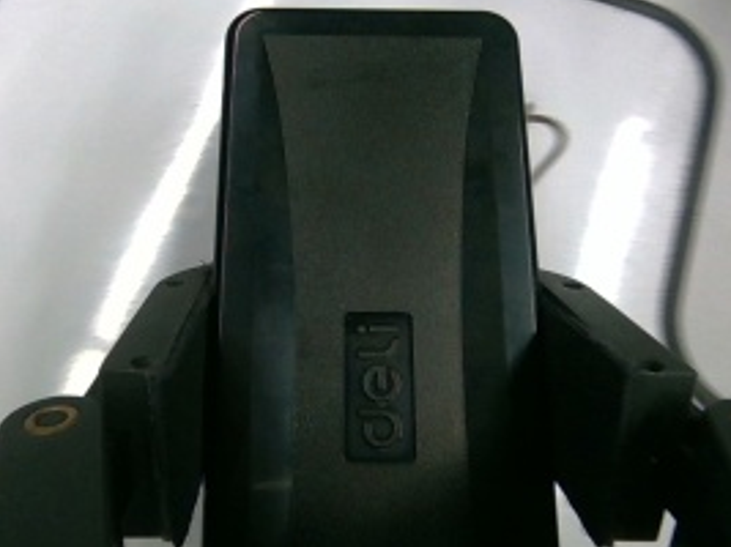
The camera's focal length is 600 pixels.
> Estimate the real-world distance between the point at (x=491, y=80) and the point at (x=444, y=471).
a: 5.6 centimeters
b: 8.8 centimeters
a
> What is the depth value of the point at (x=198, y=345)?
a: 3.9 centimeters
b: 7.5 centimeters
b
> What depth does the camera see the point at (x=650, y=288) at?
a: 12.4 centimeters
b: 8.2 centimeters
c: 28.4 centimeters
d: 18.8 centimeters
a
